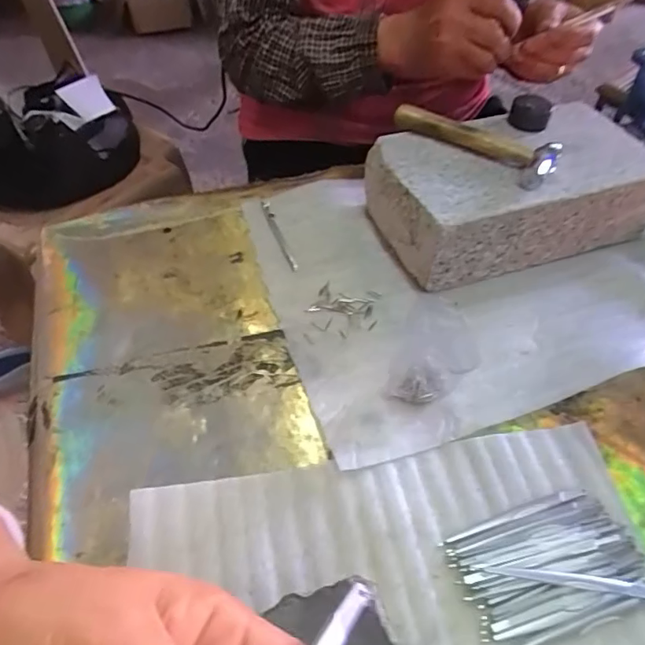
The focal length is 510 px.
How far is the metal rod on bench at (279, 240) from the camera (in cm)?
49.6
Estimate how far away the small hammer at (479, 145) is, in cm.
46.2
